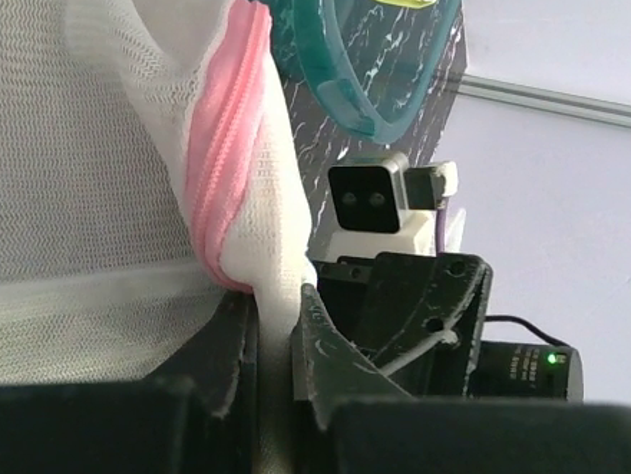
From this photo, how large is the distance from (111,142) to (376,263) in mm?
181

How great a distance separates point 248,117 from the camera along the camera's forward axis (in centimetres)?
10.9

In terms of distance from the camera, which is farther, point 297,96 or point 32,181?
point 297,96

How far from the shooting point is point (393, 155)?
305mm

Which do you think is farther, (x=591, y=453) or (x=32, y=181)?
(x=32, y=181)

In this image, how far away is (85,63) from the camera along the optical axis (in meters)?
0.134

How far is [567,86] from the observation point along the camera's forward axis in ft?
3.034

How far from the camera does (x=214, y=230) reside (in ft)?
0.354

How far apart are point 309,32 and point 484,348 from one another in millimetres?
198

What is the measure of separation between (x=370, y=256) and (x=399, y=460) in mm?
283

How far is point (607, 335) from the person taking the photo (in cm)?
85.2

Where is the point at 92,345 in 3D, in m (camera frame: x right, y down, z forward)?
(-0.055, 0.027, 0.137)

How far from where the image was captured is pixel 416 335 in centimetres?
23.8

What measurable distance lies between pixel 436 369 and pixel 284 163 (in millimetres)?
168

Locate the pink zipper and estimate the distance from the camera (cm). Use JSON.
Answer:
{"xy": [230, 140], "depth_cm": 10.7}

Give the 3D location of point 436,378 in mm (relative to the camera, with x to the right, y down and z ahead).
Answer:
(53, 62, 252)

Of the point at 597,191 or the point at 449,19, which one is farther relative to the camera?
the point at 597,191

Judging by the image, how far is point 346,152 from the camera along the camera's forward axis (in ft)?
1.890
